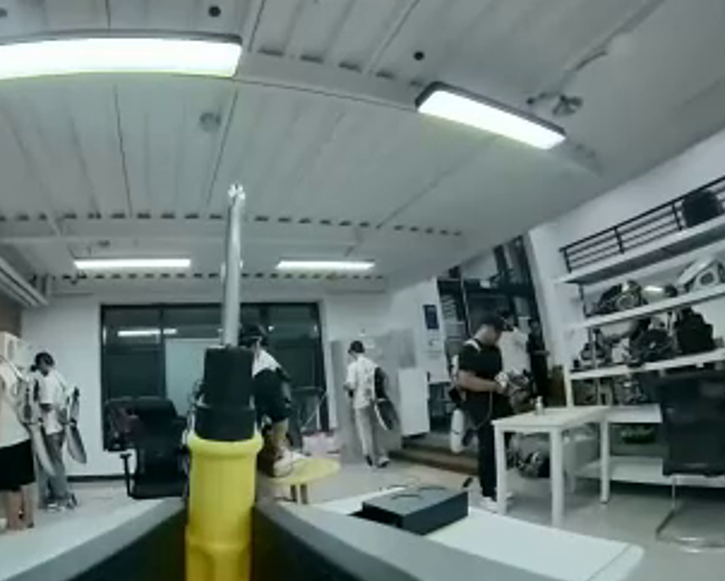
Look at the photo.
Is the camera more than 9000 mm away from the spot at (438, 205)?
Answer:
nope
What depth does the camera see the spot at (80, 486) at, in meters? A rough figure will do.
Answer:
3.19
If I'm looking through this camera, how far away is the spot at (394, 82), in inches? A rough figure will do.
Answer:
87
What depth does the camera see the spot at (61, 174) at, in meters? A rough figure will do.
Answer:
2.10
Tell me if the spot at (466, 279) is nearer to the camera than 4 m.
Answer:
nope
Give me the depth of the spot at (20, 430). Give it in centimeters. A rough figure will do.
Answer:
181
